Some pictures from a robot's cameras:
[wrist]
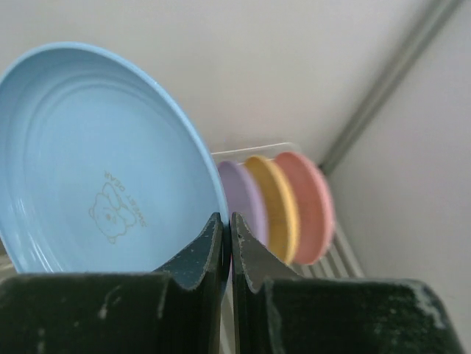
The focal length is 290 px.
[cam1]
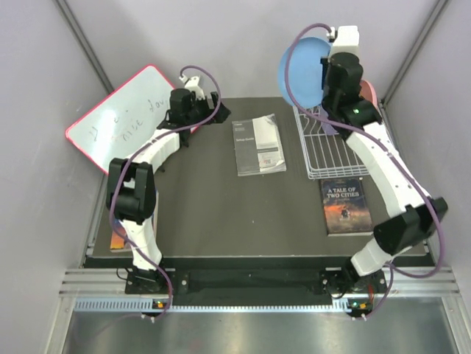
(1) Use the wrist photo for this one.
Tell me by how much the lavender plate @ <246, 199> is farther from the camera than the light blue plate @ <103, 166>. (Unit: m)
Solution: 0.224 m.
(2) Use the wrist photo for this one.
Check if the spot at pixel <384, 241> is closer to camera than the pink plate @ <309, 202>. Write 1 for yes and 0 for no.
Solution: 0
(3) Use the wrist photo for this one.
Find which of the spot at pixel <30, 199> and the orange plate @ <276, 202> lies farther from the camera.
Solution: Looks like the orange plate @ <276, 202>.
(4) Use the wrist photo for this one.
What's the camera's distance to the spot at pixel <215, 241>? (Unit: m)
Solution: Roughly 0.101 m from the viewpoint.
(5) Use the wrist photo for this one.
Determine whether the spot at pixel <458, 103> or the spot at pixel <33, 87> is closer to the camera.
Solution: The spot at pixel <33, 87> is in front.
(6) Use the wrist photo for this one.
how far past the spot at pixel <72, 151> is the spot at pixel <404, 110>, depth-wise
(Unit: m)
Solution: The spot at pixel <404, 110> is farther by 0.308 m.
